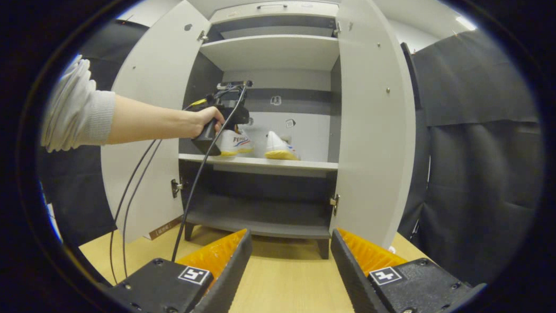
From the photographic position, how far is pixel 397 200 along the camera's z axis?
0.138m

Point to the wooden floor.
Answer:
(288, 311)

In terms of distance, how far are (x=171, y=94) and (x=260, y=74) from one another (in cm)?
42.2

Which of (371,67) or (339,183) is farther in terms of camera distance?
(339,183)

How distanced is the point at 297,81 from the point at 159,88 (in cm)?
52.8

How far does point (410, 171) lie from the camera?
0.133 meters

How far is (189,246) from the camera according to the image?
0.410m

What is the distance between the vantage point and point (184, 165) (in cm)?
47.1

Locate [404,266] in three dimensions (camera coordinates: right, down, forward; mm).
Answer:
(71, 69, 55)

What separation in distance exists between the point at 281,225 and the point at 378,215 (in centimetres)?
30.1

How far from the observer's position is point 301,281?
12.12 inches

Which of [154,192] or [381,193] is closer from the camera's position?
[381,193]

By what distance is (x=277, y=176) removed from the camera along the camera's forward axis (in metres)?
0.654

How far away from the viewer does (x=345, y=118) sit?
1.157 ft

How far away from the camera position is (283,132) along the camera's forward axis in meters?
0.676

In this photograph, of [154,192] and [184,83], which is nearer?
[154,192]

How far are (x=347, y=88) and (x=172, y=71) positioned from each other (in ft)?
1.495

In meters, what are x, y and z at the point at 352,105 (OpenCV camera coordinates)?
(0.147, -0.117, 0.301)
